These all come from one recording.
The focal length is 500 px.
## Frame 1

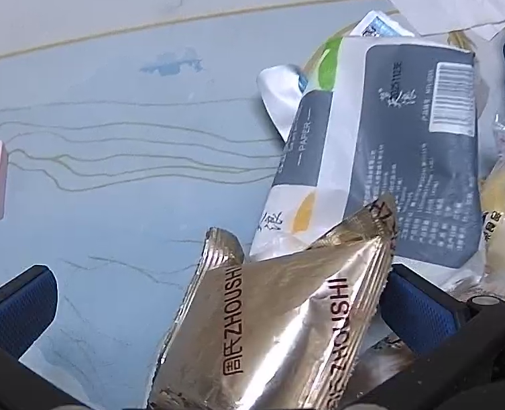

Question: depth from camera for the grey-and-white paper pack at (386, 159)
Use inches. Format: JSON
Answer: {"value_in": 7.8}

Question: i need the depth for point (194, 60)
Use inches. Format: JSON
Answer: {"value_in": 11.4}

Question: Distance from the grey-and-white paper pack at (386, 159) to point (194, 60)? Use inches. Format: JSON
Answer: {"value_in": 5.7}

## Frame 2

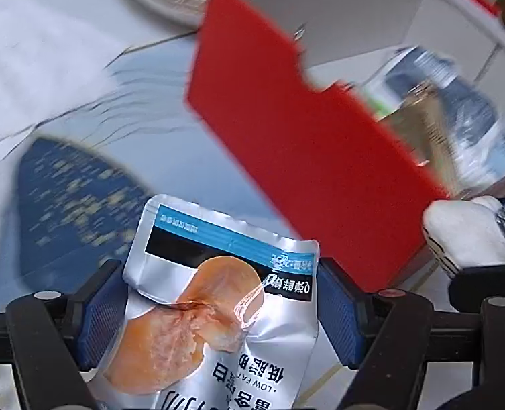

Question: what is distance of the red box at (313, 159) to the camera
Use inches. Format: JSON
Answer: {"value_in": 11.6}

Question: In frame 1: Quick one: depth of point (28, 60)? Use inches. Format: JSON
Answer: {"value_in": 11.2}

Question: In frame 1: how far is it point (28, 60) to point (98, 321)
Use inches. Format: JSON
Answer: {"value_in": 7.0}

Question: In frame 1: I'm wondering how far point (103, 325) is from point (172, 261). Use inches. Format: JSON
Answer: {"value_in": 1.7}

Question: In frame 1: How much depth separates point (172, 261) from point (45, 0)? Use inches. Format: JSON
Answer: {"value_in": 3.9}

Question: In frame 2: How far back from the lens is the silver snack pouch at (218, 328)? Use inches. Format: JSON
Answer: {"value_in": 5.8}

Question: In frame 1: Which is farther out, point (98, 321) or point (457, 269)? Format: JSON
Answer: {"value": "point (98, 321)"}

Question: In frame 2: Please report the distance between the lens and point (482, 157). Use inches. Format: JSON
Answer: {"value_in": 14.5}

